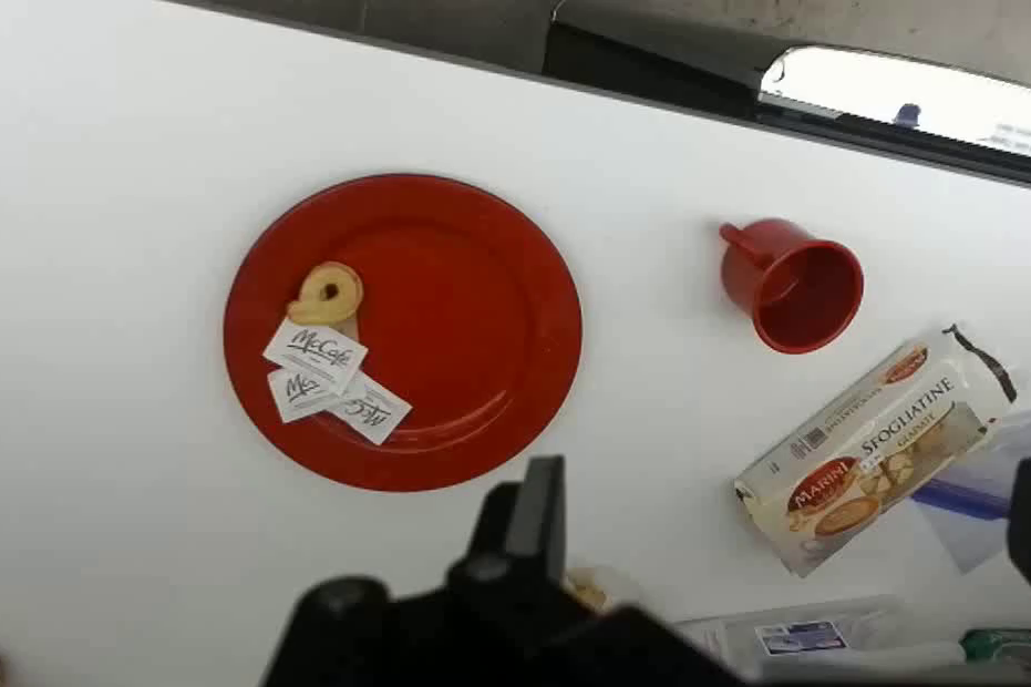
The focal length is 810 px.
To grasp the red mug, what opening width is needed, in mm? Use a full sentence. From the image, the width of the red mug is estimated at 109 mm.
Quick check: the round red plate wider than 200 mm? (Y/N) Y
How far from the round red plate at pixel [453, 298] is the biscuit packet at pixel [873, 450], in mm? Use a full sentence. Going straight from the biscuit packet to the round red plate covers 402 mm.
